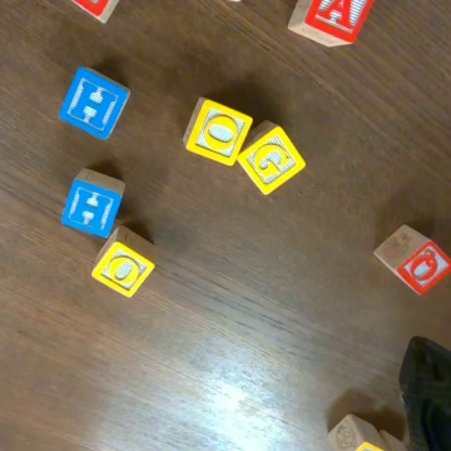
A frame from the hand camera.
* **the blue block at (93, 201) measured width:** 3 cm
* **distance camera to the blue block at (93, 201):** 24 cm
